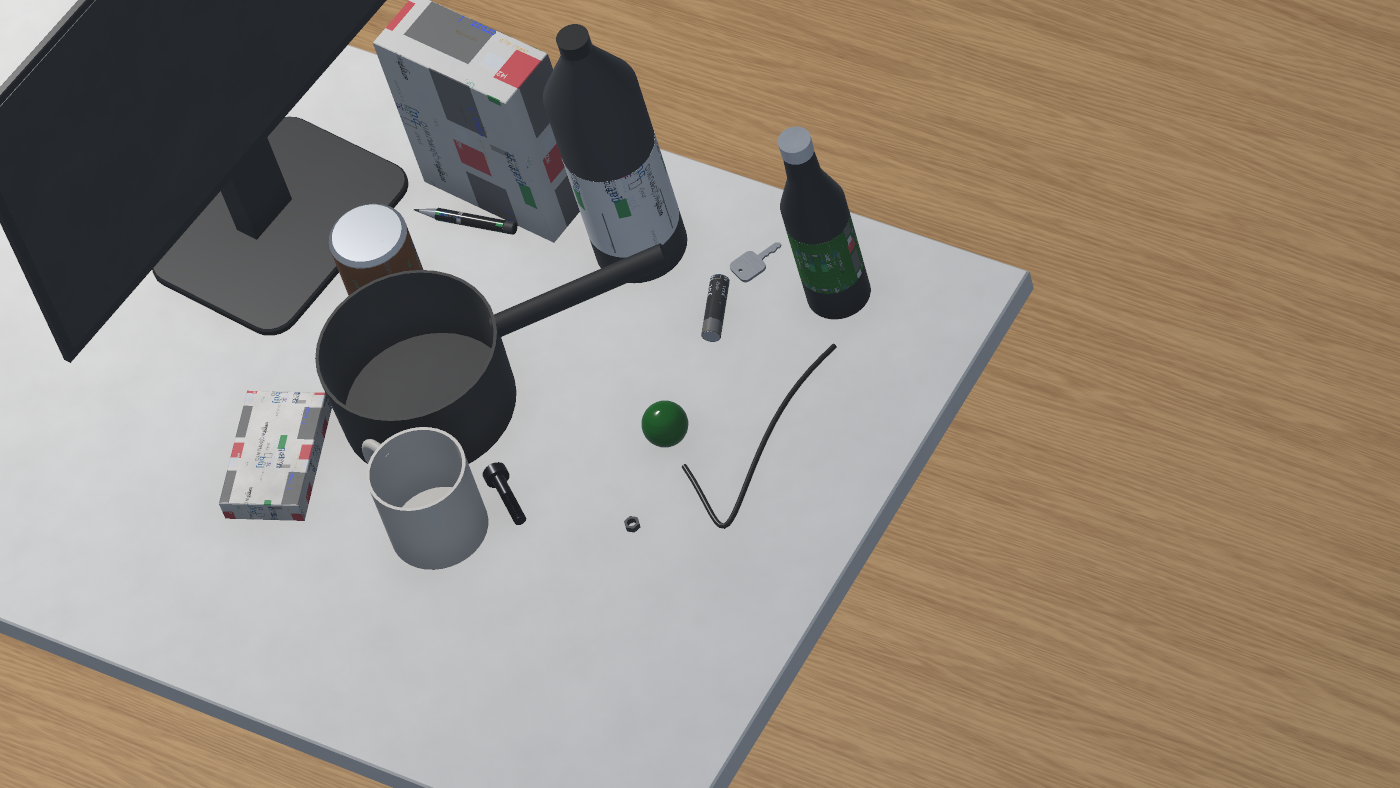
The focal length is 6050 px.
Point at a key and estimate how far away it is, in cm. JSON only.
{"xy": [752, 263], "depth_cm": 560.9}
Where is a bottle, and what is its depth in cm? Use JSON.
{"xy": [821, 232], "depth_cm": 545.2}
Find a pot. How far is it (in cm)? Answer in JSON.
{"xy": [439, 352], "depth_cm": 561.8}
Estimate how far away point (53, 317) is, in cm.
549.5
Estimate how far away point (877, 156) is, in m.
6.47
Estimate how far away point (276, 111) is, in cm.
565.4
